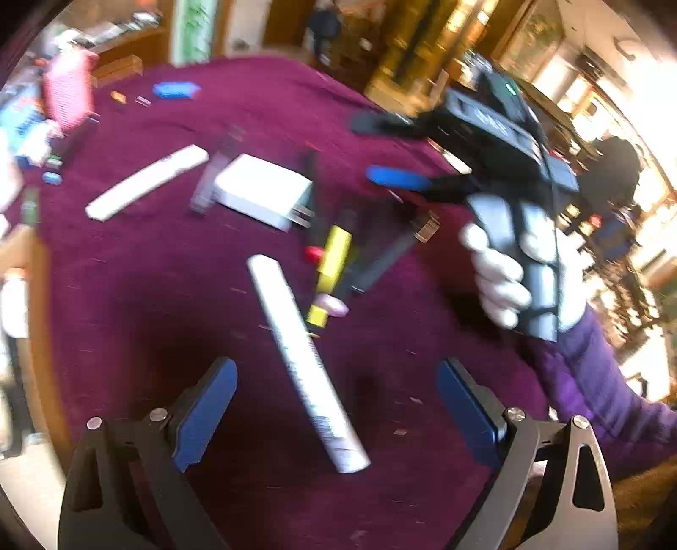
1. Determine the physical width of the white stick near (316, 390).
22 millimetres
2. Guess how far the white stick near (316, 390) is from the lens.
151 millimetres
